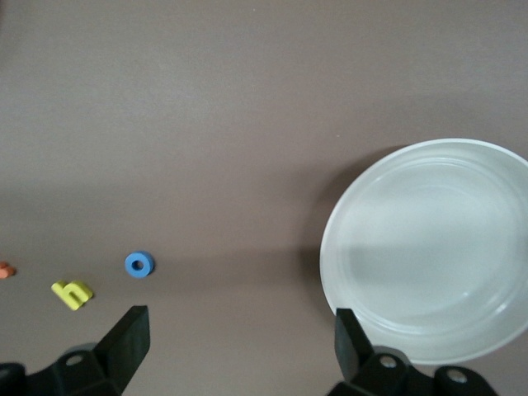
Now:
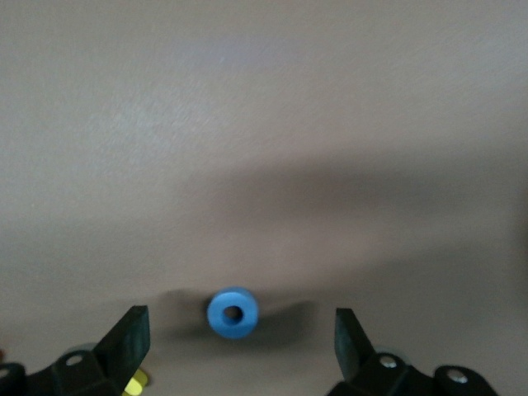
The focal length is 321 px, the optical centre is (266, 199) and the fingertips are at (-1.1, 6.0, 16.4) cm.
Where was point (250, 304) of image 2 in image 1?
[146, 261]
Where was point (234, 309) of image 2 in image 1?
[139, 263]
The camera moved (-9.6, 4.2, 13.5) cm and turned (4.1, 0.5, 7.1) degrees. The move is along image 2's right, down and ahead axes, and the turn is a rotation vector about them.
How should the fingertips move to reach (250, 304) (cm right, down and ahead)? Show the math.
In image 1: (146, 261)
Lens distortion: small
Corrected for the turn = (146, 261) rotated by (-4.1, -0.5, -7.1) degrees = (151, 300)
Parallax in x = 151 - 250 = -99 px
Pixels from centre = 151 - 266 = -115 px
Depth = (focal length * move right - pixels from centre * move ahead) / parallax = (321 * (-9.6) - (-115) * 13.5) / (-99) = (-3081.6 - (-1552.5)) / (-99) = -1529.1 / (-99) = 15.4 cm
Right of the camera = (x - centre x) * depth / focal length = (250 - 266) * 15.4 / 321 = -0.8 cm
Down from the camera = (y - centre y) * depth / focal length = (304 - 199) * 15.4 / 321 = 5.0 cm
From the fingertips = (right, down, depth) - fingertips = (-0.8, 5.0, 15.4) - (-1.1, 6.0, 16.4) = (0.3, -1.0, -1.0) cm
If I closed now, would that point be between the fingertips? yes
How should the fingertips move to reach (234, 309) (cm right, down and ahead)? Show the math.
In image 1: (139, 263)
Lens distortion: small
Corrected for the turn = (139, 263) rotated by (-4.1, -0.5, -7.1) degrees = (144, 303)
Parallax in x = 144 - 234 = -90 px
Pixels from centre = 144 - 266 = -122 px
Depth = (focal length * move right - pixels from centre * move ahead) / parallax = (321 * (-9.6) - (-122) * 13.5) / (-90) = (-3081.6 - (-1647)) / (-90) = -1434.6 / (-90) = 15.9 cm
Right of the camera = (x - centre x) * depth / focal length = (234 - 266) * 15.9 / 321 = -1.6 cm
Down from the camera = (y - centre y) * depth / focal length = (309 - 199) * 15.9 / 321 = 5.4 cm
From the fingertips = (right, down, depth) - fingertips = (-1.6, 5.4, 15.9) - (-1.1, 6.0, 16.4) = (-0.5, -0.6, -0.5) cm
If I closed now, would that point be between the fingertips? yes
